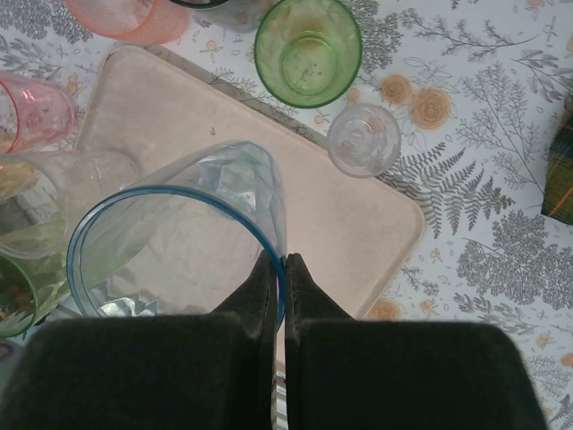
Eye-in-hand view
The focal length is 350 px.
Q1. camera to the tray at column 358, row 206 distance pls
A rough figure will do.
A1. 39 cm

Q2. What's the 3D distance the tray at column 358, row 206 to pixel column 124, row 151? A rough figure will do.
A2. 27 cm

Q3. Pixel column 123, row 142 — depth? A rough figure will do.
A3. 39 cm

